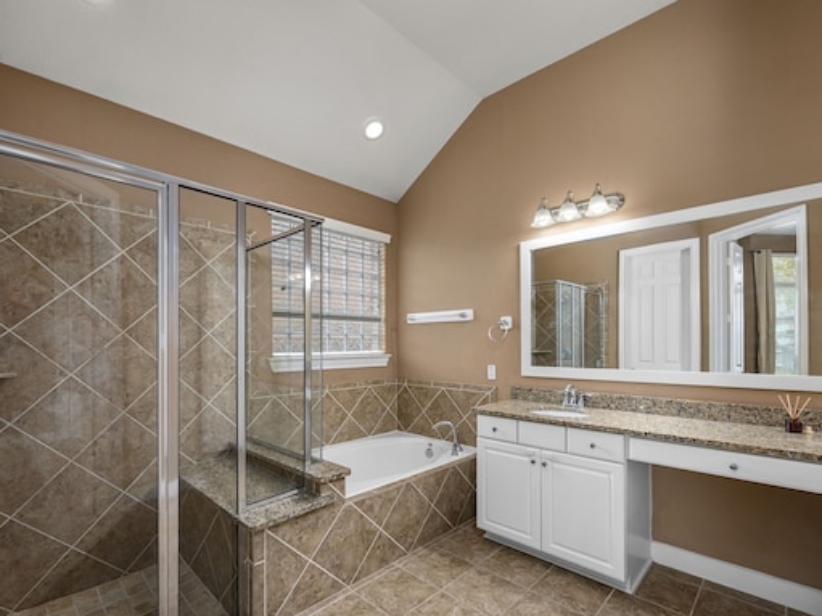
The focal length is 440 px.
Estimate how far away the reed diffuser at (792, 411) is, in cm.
197.9
